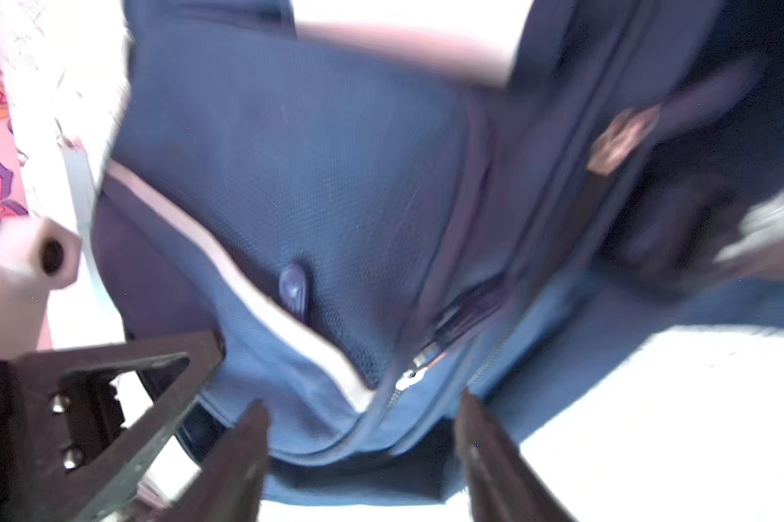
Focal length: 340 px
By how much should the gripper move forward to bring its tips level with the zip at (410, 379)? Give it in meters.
Approx. 0.021 meters.
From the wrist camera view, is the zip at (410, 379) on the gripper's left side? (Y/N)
N.
